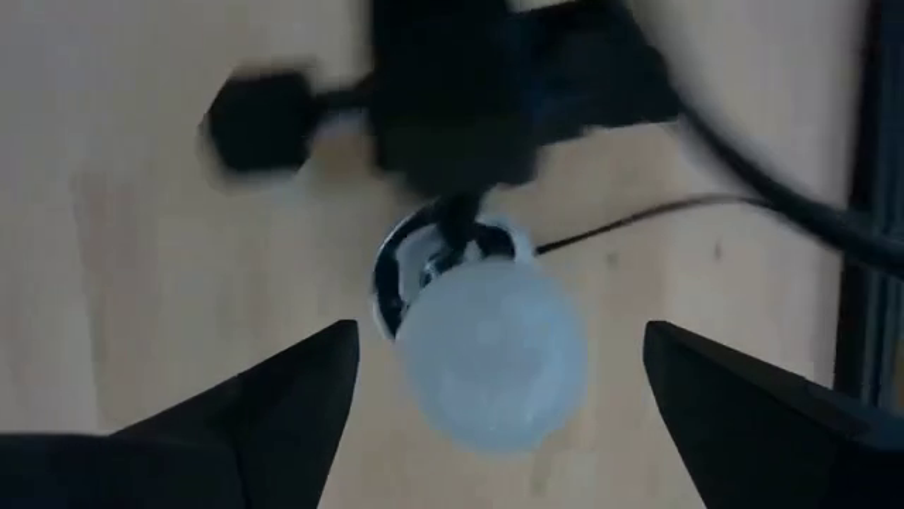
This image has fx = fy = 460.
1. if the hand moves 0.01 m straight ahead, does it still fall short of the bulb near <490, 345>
Yes
